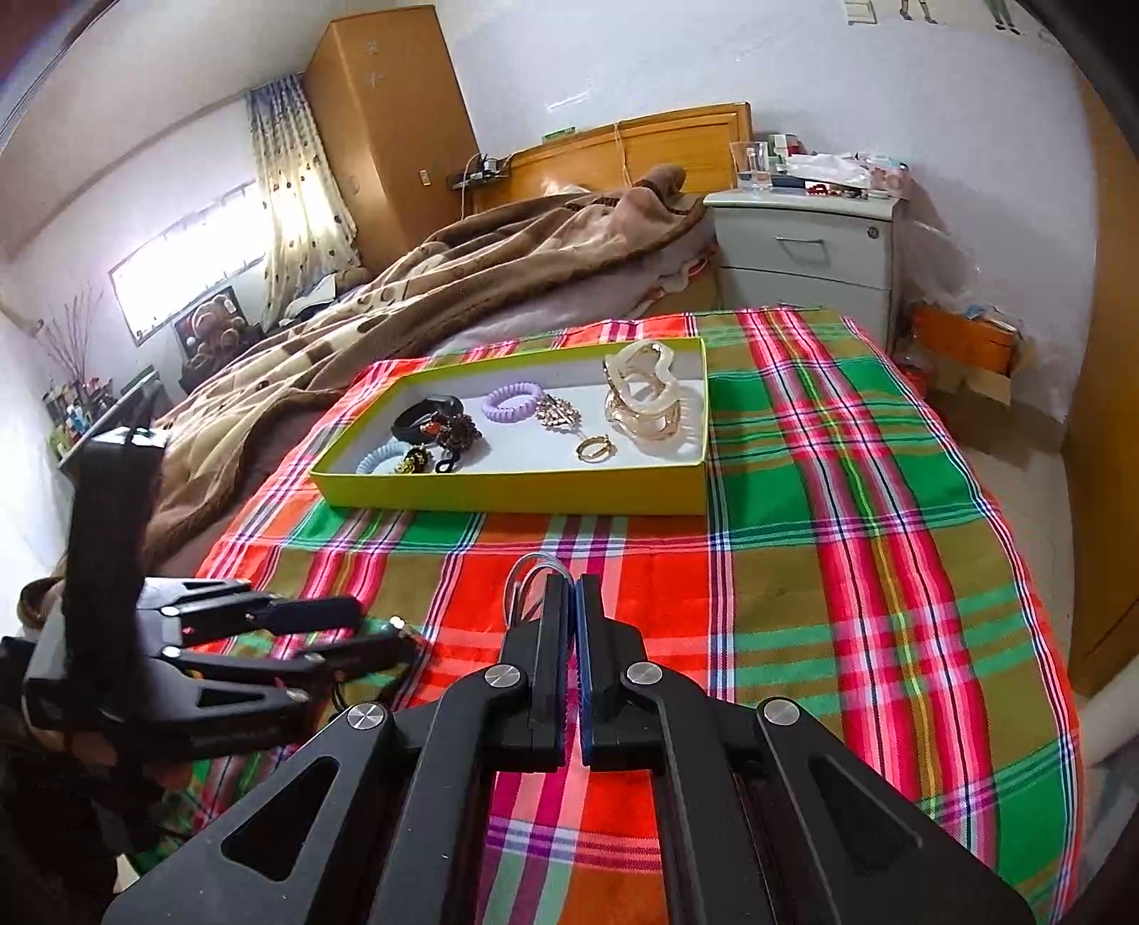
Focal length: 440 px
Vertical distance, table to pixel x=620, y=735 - 8.8 cm
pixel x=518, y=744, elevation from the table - 9.2 cm
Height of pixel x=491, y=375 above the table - 1.5 cm
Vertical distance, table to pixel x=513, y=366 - 2.0 cm
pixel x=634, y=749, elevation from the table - 8.7 cm
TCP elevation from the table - 5.6 cm
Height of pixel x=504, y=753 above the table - 9.1 cm
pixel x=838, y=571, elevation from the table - 0.0 cm
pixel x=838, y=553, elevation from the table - 0.0 cm
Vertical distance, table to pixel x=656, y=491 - 1.7 cm
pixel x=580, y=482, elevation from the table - 2.4 cm
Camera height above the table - 16.4 cm
